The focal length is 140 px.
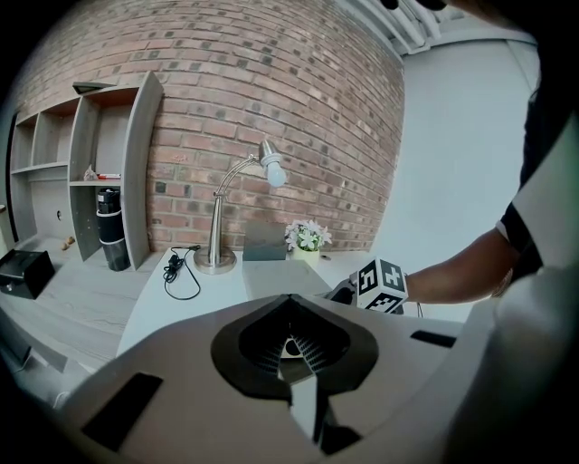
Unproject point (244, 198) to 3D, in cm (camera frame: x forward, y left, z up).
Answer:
(51.6, 16.8, 12.2)

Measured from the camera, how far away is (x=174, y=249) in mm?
446

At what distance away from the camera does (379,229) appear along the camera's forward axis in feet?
3.220

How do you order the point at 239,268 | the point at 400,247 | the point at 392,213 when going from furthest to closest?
the point at 392,213, the point at 400,247, the point at 239,268

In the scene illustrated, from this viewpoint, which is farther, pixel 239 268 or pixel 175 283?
pixel 239 268

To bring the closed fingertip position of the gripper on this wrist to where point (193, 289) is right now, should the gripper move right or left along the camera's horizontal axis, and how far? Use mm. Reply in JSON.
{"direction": "left", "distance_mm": 267}

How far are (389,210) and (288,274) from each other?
973mm

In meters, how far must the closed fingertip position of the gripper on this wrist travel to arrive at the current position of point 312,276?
0.357

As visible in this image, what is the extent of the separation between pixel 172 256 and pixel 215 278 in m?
0.168

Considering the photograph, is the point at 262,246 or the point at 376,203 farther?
the point at 376,203

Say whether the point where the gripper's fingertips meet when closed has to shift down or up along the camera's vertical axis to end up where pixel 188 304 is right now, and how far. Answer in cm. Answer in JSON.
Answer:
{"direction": "down", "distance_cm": 13.0}

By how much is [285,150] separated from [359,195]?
0.528 metres

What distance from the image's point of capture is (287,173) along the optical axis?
1.794 ft

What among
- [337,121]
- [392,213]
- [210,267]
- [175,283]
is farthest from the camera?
[392,213]

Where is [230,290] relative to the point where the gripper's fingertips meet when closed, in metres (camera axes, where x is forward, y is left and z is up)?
(0.249, 0.173, -0.121)

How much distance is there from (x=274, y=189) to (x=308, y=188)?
0.167 m

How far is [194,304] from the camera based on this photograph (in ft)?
0.904

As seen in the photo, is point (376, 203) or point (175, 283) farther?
point (376, 203)

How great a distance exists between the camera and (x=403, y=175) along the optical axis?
0.804 metres

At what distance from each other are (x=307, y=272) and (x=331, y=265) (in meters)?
0.245

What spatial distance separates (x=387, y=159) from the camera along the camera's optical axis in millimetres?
771

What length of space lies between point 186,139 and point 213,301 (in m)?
0.521

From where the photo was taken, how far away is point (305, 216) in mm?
657

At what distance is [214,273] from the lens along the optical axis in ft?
1.316

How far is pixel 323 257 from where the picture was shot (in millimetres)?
716

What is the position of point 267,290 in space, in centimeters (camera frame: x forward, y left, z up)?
(33.7, 5.3, -15.8)

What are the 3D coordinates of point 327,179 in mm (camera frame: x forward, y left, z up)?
(634, -194, 247)
